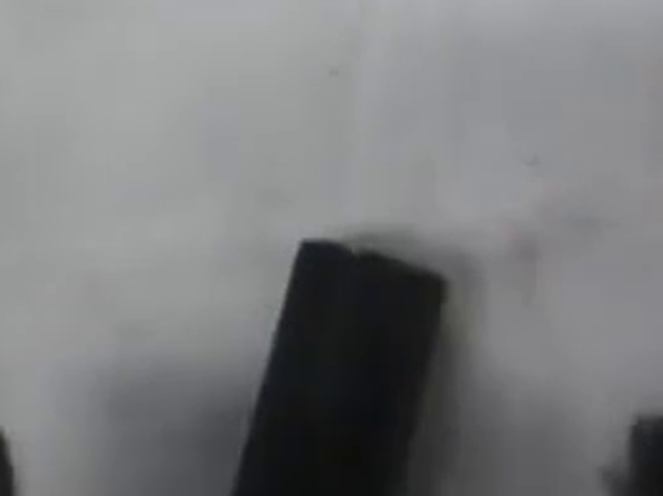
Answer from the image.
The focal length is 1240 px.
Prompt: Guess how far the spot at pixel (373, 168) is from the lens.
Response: 6.0 inches

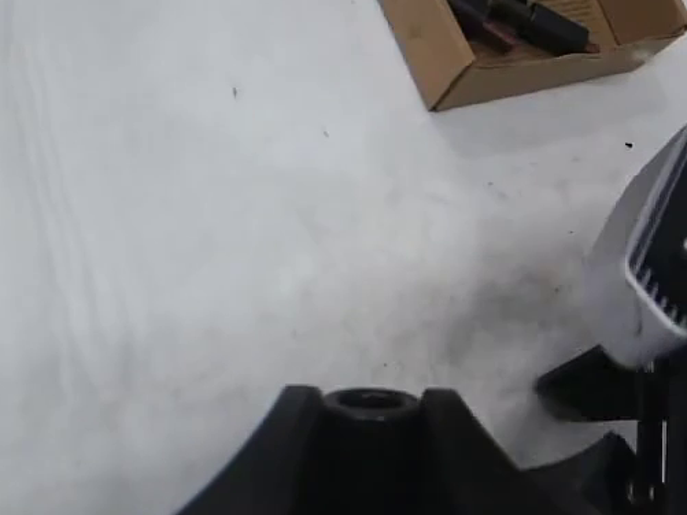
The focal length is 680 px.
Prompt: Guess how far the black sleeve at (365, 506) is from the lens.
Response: 4.0 inches

